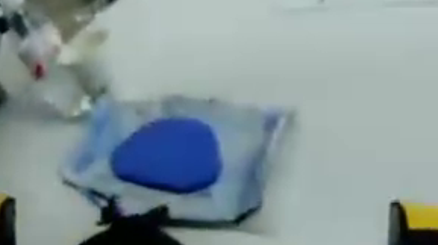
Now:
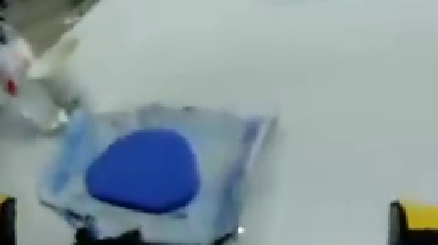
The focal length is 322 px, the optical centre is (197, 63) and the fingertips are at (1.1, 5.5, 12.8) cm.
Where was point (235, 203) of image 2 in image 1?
[258, 182]
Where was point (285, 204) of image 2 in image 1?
[301, 187]
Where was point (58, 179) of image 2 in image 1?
[81, 160]
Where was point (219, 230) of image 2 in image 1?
[242, 206]
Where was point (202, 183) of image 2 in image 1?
[225, 166]
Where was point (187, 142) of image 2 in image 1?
[211, 130]
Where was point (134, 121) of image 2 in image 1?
[158, 110]
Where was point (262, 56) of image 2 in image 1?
[281, 58]
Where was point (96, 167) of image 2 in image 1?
[120, 150]
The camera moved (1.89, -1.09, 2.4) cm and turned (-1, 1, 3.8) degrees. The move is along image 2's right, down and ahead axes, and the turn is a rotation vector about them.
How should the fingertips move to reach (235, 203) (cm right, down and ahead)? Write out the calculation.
Same point in image 1: (258, 182)
Lens distortion: too large to triangulate
Depth ≈ 17.2 cm
Right of the camera ≈ 2.2 cm
Down from the camera ≈ 8.1 cm
Offset = (right, down, depth) − fingertips = (2.2, 8.1, 17.2) − (1.1, 5.5, 12.8) = (1.1, 2.6, 4.4) cm
Between the fingers? no
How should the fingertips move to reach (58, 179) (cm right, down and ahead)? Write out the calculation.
Same point in image 1: (81, 160)
Lens distortion: too large to triangulate
Depth ≈ 27.8 cm
Right of the camera ≈ -13.5 cm
Down from the camera ≈ 11.3 cm
Offset = (right, down, depth) − fingertips = (-13.5, 11.3, 27.8) − (1.1, 5.5, 12.8) = (-14.6, 5.8, 15.0) cm
Between the fingers? no
